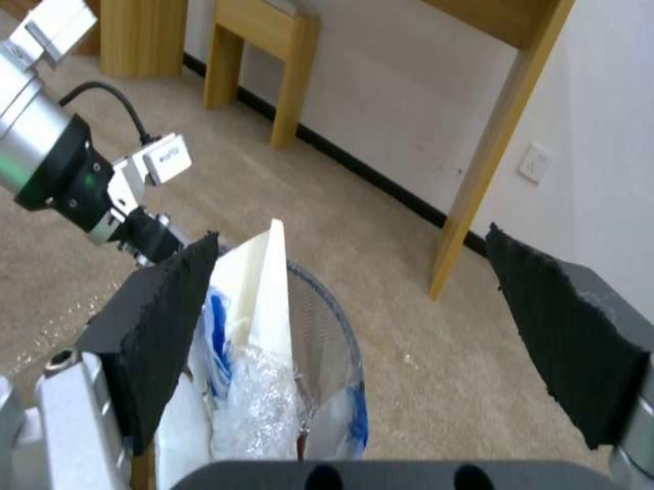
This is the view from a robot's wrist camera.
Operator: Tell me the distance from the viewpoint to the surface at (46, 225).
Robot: 67.2 centimetres
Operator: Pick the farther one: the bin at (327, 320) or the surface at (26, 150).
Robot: the bin at (327, 320)
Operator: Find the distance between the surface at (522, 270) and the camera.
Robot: 10.2 centimetres
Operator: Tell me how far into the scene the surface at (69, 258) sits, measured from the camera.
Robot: 63.7 centimetres
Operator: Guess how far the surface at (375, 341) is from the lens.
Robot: 79.2 centimetres
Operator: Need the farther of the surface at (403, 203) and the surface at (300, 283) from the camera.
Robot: the surface at (403, 203)
